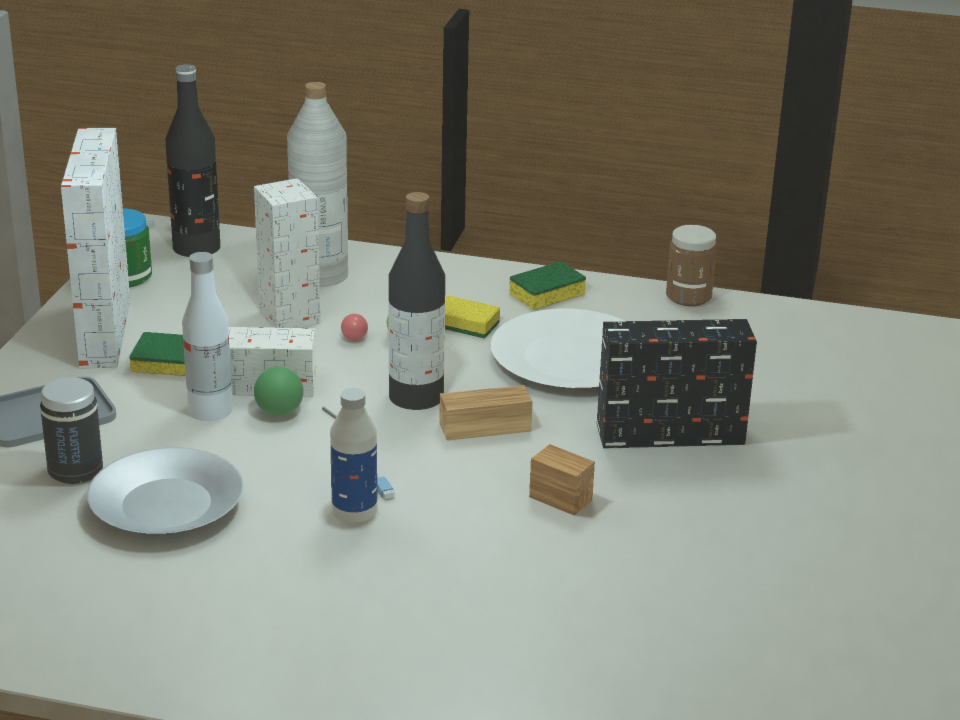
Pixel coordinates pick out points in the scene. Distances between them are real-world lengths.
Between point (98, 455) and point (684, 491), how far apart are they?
0.746m

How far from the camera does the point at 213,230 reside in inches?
111.42

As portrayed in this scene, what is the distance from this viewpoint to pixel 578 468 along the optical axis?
2.223 meters

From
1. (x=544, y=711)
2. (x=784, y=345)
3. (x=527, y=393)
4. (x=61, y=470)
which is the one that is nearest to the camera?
(x=544, y=711)

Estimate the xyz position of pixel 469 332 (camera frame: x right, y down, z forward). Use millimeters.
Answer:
(-15, -40, 2631)

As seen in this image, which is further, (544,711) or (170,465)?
(170,465)

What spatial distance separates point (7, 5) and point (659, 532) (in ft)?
16.430

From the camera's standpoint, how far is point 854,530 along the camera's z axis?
7.290ft

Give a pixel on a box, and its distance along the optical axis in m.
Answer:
(96,246), 2.432 m

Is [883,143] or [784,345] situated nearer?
[784,345]

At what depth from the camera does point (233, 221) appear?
16.465ft

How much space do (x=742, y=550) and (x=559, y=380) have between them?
43.7 centimetres

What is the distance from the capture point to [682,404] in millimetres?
2348

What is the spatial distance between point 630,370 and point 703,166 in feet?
10.519

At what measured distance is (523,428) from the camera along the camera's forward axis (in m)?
2.400

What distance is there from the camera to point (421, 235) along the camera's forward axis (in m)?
2.343

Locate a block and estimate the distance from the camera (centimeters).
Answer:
[485, 412], 237.3 centimeters

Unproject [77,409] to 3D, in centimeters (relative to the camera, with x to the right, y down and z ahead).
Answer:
(-49.8, 6.1, 221.9)

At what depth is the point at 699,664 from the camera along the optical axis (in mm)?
1990
